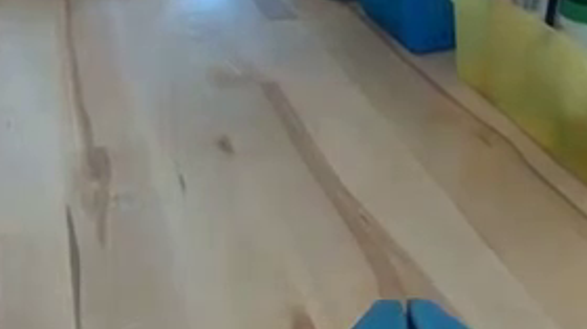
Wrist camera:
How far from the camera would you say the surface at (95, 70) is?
Around 470 mm
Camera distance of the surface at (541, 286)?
Around 275 mm
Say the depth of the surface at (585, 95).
Around 316 mm
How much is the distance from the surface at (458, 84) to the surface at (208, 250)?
Around 209 mm
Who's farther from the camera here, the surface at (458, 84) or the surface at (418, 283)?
The surface at (458, 84)
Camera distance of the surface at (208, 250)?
Around 306 mm
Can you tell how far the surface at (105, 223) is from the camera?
Around 327 mm
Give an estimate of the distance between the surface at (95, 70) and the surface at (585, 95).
Around 310 mm
